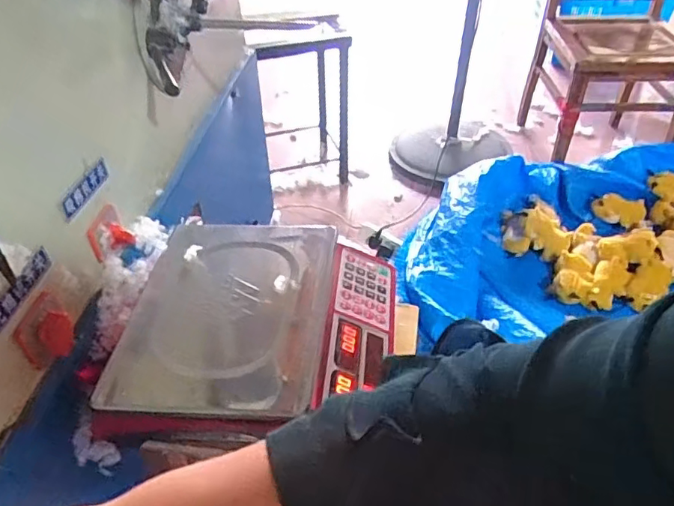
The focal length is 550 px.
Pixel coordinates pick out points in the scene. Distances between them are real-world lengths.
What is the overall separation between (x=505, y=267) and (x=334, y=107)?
707mm

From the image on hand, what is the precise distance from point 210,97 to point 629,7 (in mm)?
1575

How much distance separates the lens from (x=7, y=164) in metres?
0.509

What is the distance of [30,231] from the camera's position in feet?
1.809

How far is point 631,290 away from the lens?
53.33 inches

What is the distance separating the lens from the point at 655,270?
4.517 feet

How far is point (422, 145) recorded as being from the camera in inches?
72.75

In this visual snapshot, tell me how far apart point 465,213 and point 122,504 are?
119.3 cm

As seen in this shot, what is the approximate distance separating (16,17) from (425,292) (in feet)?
2.919

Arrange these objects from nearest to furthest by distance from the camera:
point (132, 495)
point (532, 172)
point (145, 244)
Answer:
point (132, 495), point (145, 244), point (532, 172)

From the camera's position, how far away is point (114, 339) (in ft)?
2.068

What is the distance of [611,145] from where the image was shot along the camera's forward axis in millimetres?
2064

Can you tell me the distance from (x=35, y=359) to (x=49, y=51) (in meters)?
0.309

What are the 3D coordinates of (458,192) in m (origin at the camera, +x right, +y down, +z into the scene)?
(0.319, -0.159, 1.415)

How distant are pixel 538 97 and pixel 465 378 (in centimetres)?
205.6

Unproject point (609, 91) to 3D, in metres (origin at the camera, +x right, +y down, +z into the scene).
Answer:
(1.144, -0.677, 2.240)

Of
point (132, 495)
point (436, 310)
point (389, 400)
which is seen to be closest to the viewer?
point (132, 495)

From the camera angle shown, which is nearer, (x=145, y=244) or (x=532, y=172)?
(x=145, y=244)

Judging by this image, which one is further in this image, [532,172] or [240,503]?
[532,172]

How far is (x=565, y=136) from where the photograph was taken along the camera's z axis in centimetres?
162.1

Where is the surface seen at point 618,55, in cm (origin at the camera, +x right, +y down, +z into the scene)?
(85.2, -59.5, 161.4)

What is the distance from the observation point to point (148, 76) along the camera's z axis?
76.8cm

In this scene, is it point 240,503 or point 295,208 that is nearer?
point 240,503
